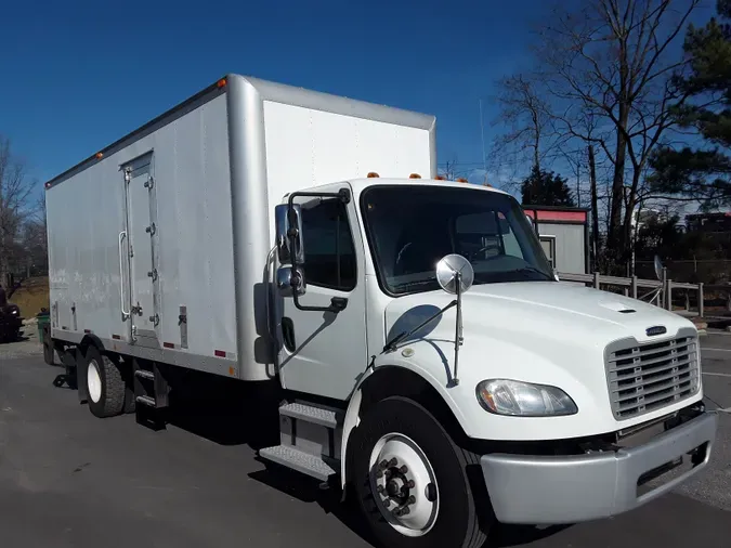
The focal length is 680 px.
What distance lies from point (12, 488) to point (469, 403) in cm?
457

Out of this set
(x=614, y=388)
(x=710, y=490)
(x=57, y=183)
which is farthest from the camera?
(x=57, y=183)

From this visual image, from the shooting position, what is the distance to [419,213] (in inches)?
192

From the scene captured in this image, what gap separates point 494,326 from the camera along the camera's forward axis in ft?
12.8

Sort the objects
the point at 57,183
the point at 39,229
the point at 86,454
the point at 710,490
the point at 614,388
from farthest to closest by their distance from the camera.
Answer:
the point at 39,229, the point at 57,183, the point at 86,454, the point at 710,490, the point at 614,388

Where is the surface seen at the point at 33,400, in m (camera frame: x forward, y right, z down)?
(10.67, -5.20, 1.97)

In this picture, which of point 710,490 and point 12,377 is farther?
point 12,377

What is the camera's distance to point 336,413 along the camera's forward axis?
4867 millimetres

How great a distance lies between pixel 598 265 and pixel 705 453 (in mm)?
24638

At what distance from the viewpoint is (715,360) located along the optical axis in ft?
39.6

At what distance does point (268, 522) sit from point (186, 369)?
2366 mm

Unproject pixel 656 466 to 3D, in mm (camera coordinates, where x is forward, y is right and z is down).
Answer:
(3617, 1543, 1018)

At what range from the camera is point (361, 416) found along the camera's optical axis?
14.7 feet

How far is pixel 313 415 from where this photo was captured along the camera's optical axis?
4.96 meters

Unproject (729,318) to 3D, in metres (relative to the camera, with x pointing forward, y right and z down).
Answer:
(18.59, 9.91, 1.22)

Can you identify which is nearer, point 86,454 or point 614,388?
point 614,388

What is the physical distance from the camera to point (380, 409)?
4.20 meters

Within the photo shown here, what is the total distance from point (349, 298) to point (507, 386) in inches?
57.8

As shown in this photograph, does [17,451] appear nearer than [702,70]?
Yes

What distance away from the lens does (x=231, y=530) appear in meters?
4.86

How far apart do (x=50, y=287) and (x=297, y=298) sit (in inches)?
289

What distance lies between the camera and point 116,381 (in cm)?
846

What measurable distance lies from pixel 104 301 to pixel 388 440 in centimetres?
532
